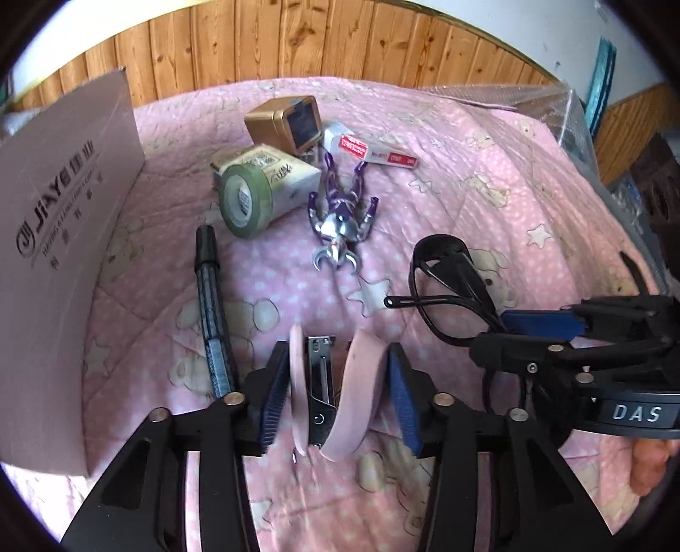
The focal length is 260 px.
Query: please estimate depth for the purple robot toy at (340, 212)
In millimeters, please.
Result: 165 mm
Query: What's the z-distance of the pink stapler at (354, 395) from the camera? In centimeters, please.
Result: 9.7 cm
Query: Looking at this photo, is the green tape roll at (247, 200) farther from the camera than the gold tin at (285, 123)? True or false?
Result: false
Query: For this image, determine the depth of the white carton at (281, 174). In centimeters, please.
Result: 16.4 cm
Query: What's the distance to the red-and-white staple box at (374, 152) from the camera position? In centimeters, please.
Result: 19.4 cm
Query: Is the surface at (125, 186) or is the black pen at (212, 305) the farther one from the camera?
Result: the surface at (125, 186)
